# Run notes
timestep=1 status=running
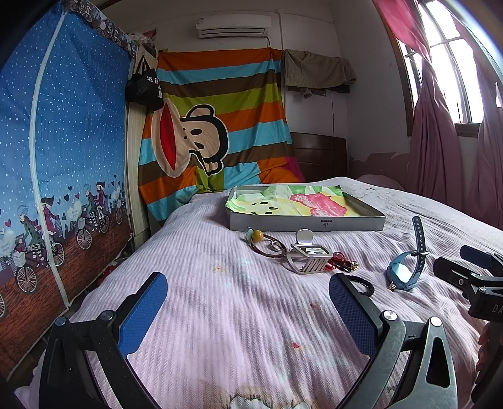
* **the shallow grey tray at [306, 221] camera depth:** 34.2 cm.
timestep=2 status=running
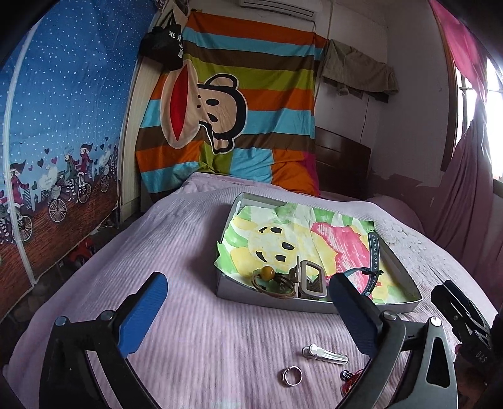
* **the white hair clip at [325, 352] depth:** 15.4 cm.
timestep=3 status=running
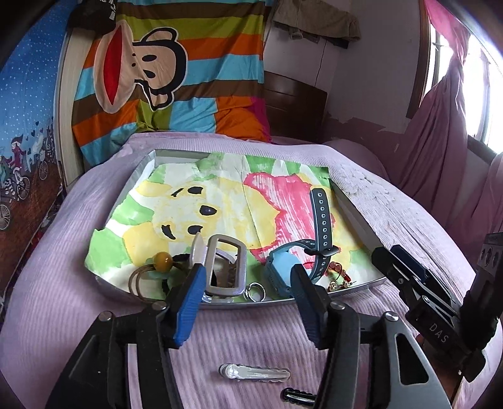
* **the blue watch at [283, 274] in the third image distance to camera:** 18.2 cm.
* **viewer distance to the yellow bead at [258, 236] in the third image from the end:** 29.9 cm.
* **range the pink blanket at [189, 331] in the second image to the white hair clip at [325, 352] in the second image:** 13.8 cm.
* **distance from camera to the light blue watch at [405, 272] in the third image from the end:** 21.5 cm.
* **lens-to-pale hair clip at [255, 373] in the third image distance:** 11.5 cm.
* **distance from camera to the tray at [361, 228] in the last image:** 28.6 cm.
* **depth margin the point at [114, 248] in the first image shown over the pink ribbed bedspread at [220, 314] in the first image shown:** 74.5 cm.
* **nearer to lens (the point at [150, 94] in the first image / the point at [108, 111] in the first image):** The point at [108, 111] in the first image.
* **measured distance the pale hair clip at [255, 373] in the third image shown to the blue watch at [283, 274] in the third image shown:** 9.8 cm.
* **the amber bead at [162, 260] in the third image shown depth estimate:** 14.9 cm.
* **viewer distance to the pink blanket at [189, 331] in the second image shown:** 14.1 cm.
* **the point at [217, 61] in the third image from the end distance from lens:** 138.6 cm.
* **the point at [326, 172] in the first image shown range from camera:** 177.9 cm.
